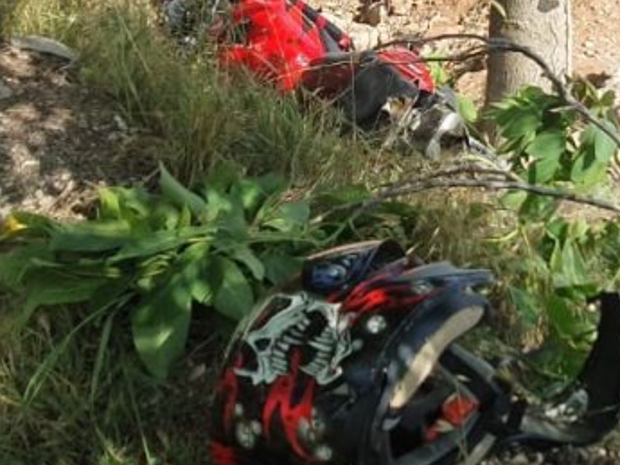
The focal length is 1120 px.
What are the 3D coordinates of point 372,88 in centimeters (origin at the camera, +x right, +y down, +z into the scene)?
(21, -47, 362)

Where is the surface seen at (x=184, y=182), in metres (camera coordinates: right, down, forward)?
(-0.30, -0.13, 2.78)

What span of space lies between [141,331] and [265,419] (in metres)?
0.35

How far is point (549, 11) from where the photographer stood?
3.71 m

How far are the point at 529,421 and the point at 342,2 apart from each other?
5.96 meters

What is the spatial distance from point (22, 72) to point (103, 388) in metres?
1.23

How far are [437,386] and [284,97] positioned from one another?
1.35 m

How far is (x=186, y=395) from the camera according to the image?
7.34 feet

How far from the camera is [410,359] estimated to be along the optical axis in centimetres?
182

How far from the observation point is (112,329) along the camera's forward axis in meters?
2.31

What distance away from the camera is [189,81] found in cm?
301

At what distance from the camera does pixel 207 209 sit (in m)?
2.31

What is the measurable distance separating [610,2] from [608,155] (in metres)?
5.23

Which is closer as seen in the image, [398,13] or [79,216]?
[79,216]

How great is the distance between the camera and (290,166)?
281cm

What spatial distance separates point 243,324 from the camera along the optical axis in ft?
6.63

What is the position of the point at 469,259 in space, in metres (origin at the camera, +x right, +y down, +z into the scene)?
(0.37, 0.06, 2.50)

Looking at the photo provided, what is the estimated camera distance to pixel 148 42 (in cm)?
323

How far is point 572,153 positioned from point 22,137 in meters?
1.40
